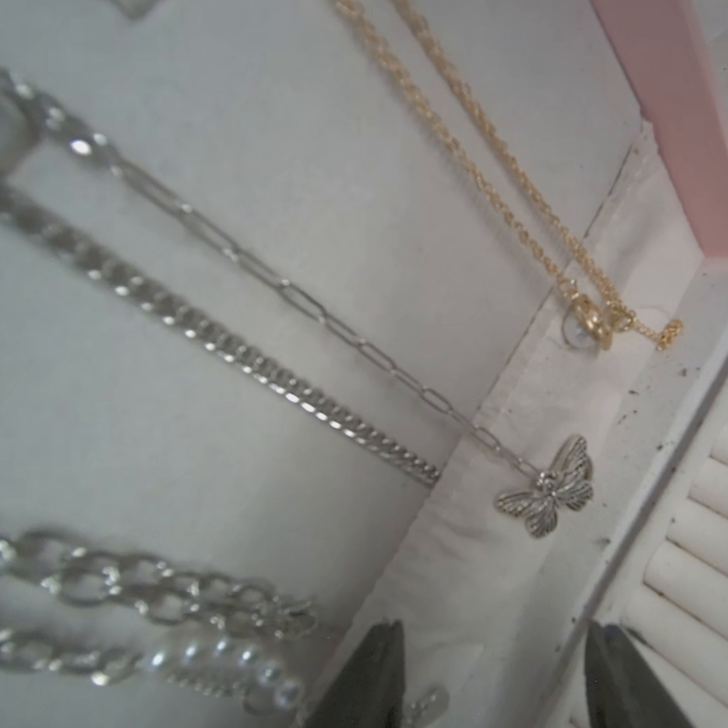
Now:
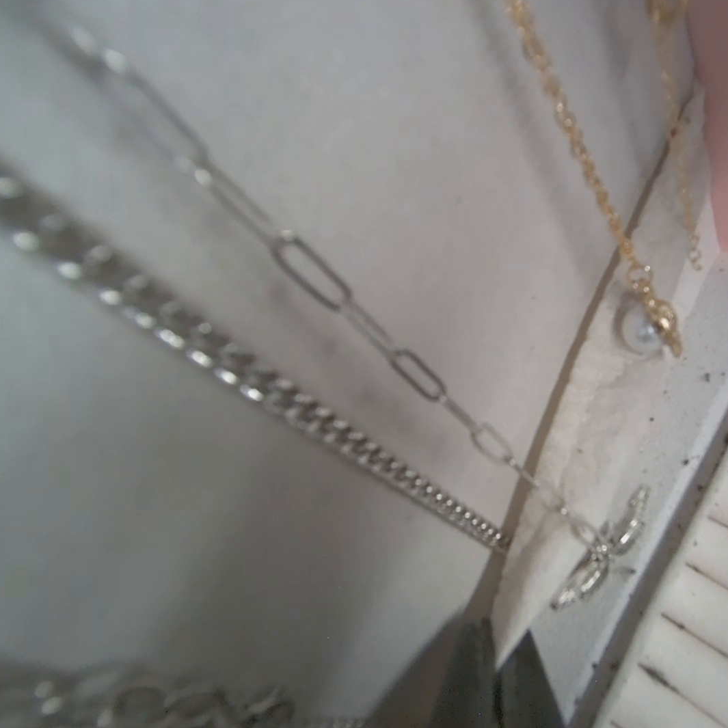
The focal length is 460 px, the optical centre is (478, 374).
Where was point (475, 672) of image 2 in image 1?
on the gripper
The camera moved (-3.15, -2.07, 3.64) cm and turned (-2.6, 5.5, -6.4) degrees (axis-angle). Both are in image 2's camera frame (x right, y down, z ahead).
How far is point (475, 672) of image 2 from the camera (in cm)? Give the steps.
Match in image 1: it moves with the camera, so can't triangulate
Estimated depth ≈ 7.6 cm
